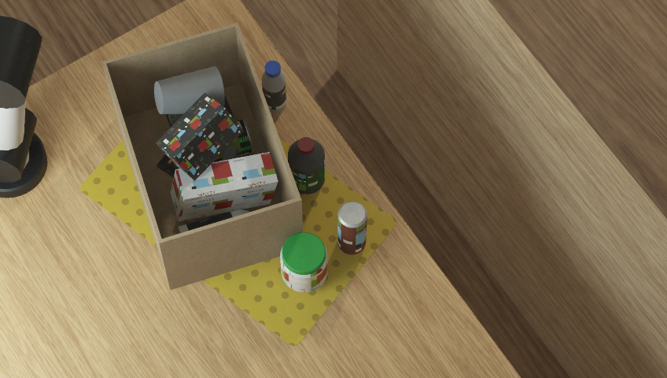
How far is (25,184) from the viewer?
3090mm

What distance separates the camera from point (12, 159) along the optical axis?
2.998m

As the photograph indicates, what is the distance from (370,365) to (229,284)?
304 mm

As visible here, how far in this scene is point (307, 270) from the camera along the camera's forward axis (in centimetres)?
294.8

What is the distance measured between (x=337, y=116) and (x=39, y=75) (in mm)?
736

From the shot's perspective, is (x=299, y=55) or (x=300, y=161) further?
(x=299, y=55)

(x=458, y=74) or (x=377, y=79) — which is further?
(x=377, y=79)

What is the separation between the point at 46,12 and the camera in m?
4.073

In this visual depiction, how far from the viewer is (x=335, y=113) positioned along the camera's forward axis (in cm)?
395.4

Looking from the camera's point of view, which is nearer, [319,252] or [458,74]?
[319,252]

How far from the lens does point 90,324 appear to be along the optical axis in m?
3.008

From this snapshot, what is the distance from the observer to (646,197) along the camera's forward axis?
2.833m

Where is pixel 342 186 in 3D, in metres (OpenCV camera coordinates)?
(0.017, -0.005, 3.125)

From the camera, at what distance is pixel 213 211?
9.887 feet

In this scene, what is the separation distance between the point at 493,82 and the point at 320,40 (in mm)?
980

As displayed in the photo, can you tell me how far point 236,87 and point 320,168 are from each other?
286mm

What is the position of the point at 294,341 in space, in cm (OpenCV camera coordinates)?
(-7.1, 27.8, 299.3)
